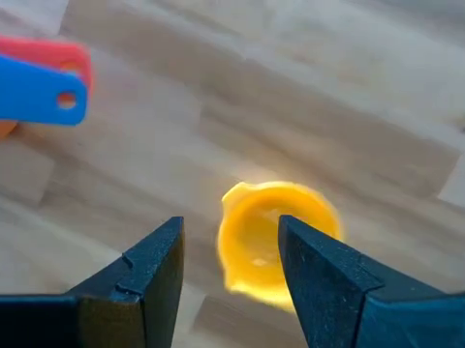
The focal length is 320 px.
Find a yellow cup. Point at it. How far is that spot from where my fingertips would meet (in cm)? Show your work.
Where the fingertips would meet: pixel (235, 228), depth ~ 10.9 cm
Yellow cup: pixel (256, 203), depth ~ 20.4 cm
Forward = object depth - fingertip depth = 20.4 - 10.9 = 9.5 cm
Right of the fingertips ~ 2.3 cm
Down from the fingertips ~ 0.0 cm
Straight-line distance = sqrt(forward**2 + right**2 + down**2) = sqrt(9.5**2 + 2.3**2 + 0.0**2) = 9.8 cm
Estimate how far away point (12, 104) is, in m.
0.17
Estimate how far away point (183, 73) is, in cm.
21.9
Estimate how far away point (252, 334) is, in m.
0.23
